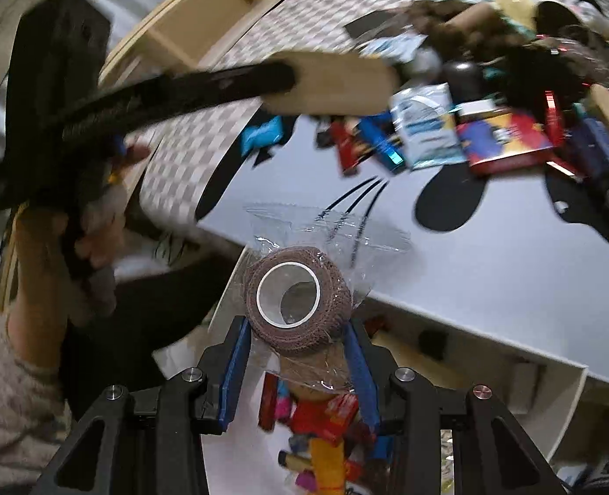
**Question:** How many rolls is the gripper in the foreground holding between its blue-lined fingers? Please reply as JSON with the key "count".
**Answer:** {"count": 1}

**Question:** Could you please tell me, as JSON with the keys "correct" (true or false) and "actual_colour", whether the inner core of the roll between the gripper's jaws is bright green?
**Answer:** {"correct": false, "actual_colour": "white"}

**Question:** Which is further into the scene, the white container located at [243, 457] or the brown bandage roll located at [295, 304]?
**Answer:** The white container

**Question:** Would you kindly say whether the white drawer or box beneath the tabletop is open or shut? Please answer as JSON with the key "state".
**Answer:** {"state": "open"}

